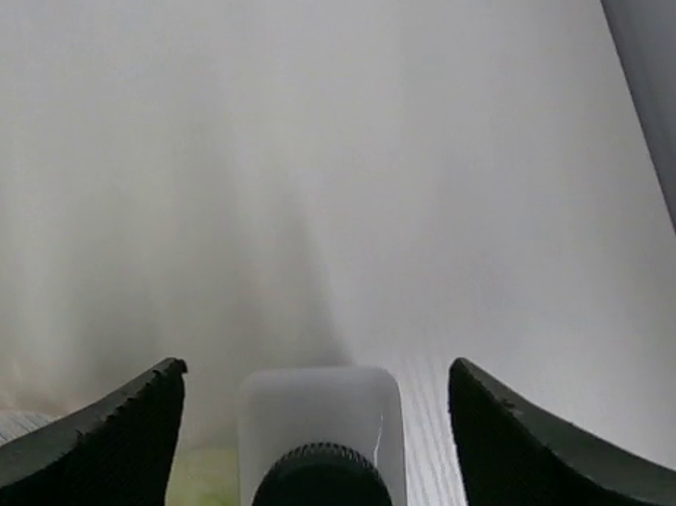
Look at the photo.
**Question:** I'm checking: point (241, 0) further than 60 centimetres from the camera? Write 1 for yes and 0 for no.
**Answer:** 0

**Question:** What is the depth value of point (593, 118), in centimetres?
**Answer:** about 35.3 centimetres

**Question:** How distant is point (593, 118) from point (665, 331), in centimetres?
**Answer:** about 13.3 centimetres

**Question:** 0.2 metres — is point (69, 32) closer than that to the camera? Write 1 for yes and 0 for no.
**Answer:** 0

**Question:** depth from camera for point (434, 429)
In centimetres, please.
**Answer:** about 30.9 centimetres

